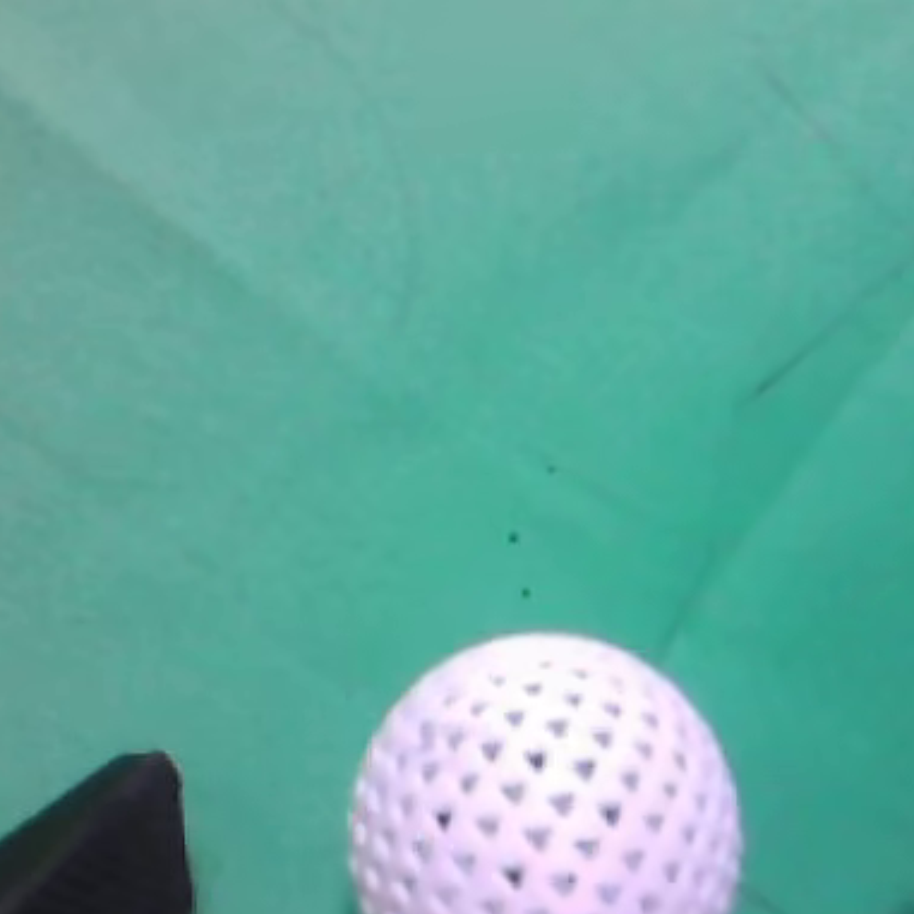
Locate a ball and estimate the distance from the camera (millimeters).
Answer:
[548, 843], 107 mm
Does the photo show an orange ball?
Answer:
no
